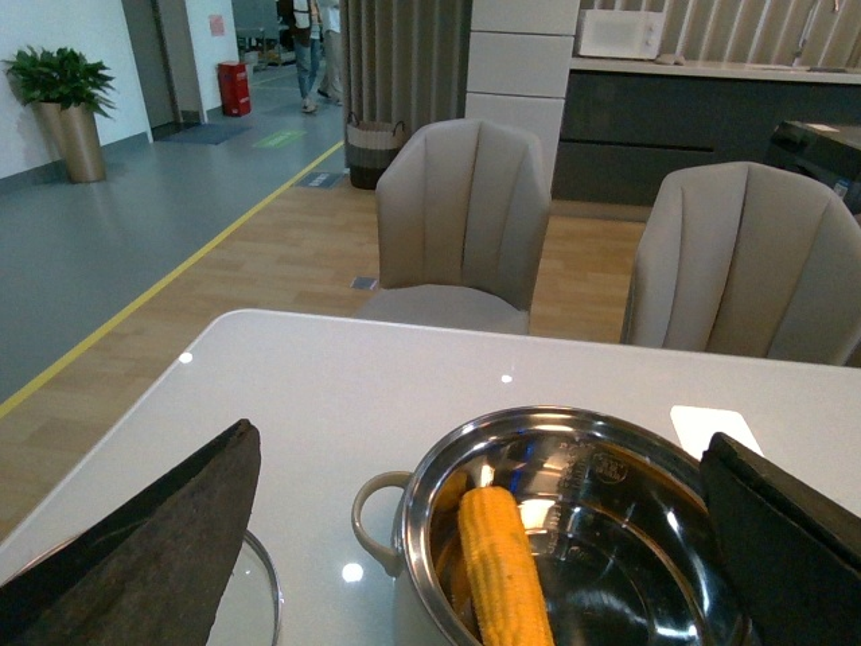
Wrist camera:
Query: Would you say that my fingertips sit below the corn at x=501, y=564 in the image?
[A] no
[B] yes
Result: A
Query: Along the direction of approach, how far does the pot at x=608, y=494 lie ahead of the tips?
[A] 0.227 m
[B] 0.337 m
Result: A
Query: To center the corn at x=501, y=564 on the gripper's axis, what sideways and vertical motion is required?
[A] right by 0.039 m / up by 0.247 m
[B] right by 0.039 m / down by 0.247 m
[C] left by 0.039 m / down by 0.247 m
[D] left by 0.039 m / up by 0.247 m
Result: B
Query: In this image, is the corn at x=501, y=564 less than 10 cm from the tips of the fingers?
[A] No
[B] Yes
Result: A
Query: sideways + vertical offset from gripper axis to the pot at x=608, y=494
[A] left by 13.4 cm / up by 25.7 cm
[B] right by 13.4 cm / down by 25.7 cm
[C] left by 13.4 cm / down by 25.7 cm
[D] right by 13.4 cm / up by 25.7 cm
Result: B
